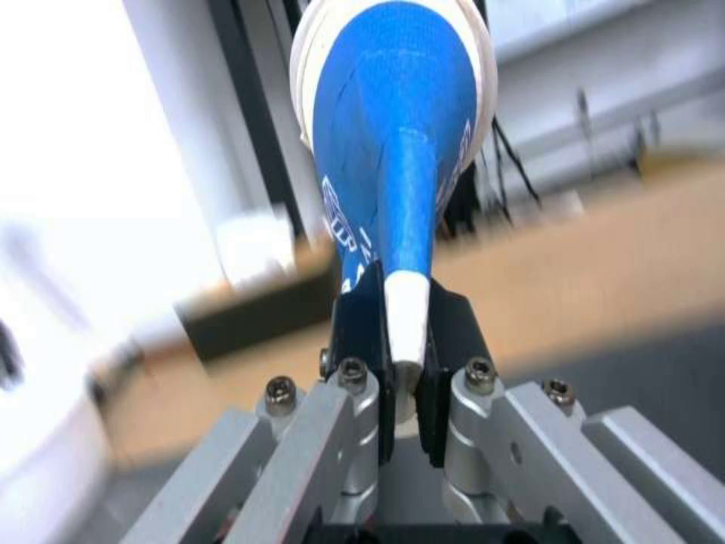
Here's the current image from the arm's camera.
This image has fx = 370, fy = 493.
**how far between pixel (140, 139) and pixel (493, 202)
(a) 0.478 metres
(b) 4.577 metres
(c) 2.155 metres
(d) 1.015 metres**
c

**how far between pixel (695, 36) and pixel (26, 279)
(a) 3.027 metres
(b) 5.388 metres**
a

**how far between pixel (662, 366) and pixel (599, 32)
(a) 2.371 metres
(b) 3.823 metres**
a

